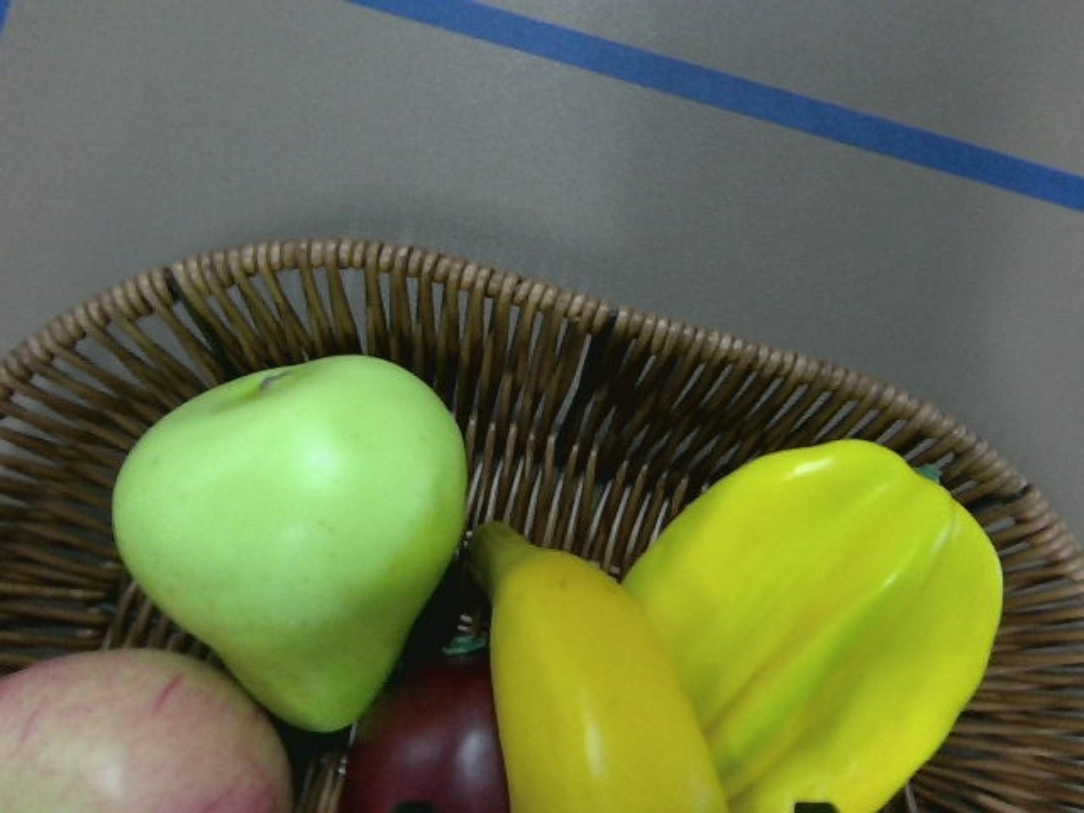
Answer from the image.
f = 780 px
distance the red apple at (x=119, y=746) and the yellow star fruit at (x=830, y=612)
Use a full sentence.
Answer: The distance separating the red apple at (x=119, y=746) and the yellow star fruit is roughly 14.0 centimeters.
Jaw opening for the green apple at (x=290, y=510)? Use a full sentence.
Answer: Side to side, the width of the green apple at (x=290, y=510) is about 7.1 centimeters.
How far are the wicker basket at (x=559, y=324) and the green apple at (x=290, y=510) from each other? Use a full sentence.
Answer: Measured in 3D, the distance from the wicker basket to the green apple at (x=290, y=510) is 7.4 centimeters.
